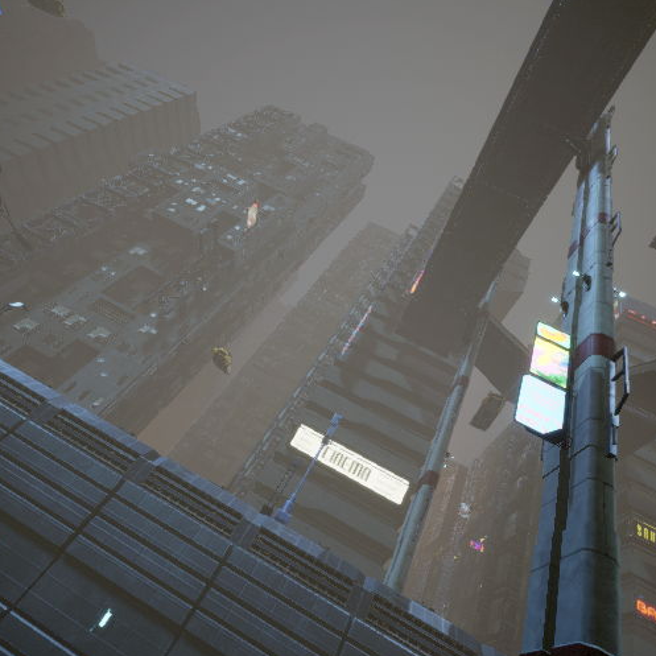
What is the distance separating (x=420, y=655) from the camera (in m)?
17.2

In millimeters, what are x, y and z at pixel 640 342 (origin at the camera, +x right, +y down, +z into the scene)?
(38223, 1934, 51680)

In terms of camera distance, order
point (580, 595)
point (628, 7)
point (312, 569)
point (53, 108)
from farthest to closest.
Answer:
1. point (53, 108)
2. point (628, 7)
3. point (312, 569)
4. point (580, 595)

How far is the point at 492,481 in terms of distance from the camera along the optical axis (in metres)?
50.5

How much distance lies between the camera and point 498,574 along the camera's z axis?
36.5m

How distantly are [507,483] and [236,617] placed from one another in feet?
114

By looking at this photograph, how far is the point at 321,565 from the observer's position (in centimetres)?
1897

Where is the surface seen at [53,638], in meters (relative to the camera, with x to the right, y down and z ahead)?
(-10.40, 11.77, 15.23)

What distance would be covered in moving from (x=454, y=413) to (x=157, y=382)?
3268 centimetres

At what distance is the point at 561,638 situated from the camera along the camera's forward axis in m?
7.46

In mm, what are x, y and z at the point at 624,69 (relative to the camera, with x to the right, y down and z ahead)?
(17978, -15551, 26713)

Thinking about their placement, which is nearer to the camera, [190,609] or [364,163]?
[190,609]

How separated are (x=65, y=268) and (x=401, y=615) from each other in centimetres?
4776

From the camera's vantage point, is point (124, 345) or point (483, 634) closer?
point (483, 634)

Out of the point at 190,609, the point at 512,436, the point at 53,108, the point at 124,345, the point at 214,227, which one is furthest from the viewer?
the point at 53,108

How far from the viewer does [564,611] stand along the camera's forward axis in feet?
25.5

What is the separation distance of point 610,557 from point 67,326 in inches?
1829

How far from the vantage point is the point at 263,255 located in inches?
2195

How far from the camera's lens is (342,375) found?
135ft

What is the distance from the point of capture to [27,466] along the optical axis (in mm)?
18903

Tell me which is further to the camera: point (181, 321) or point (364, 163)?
point (364, 163)

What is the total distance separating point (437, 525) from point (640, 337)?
117ft

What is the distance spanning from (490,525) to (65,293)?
51040 millimetres
